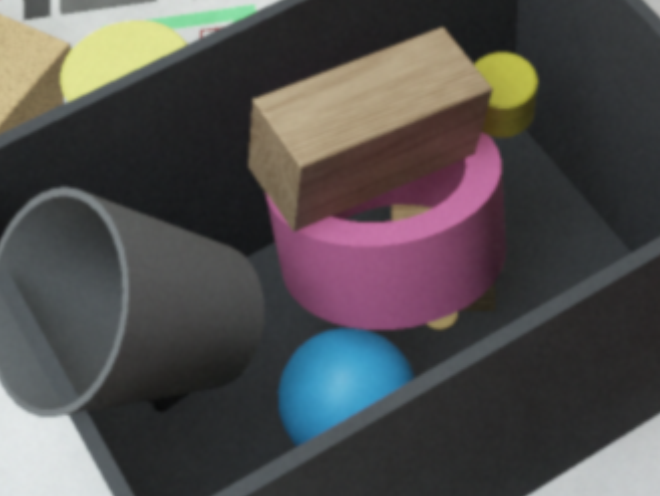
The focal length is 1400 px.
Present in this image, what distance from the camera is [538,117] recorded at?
0.760 meters

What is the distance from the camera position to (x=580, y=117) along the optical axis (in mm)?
711

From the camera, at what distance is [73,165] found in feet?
2.057

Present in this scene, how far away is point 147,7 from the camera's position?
2.840 ft

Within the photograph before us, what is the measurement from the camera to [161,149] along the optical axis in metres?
0.651

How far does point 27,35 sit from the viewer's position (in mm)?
792

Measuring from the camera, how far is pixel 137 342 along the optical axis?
1.677ft

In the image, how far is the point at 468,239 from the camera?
60.8cm

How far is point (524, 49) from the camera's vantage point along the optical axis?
0.733 meters
